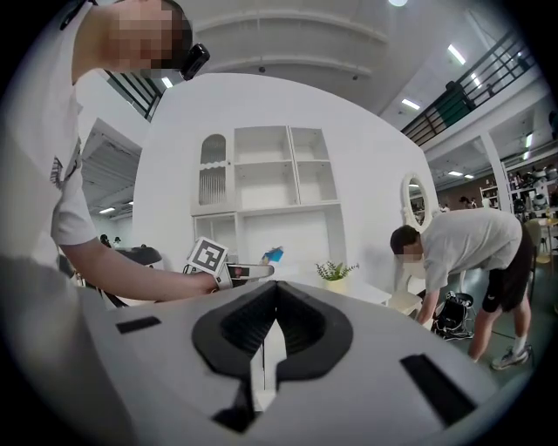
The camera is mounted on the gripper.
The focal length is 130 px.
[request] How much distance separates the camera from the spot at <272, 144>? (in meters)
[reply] 1.097
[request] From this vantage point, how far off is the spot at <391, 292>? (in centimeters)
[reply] 103.8
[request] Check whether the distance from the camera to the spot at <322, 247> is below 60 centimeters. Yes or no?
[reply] No
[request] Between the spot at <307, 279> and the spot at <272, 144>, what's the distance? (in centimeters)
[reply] 115.2
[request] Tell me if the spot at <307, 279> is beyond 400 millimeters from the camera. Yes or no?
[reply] Yes
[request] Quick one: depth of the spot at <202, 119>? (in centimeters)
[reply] 113.2
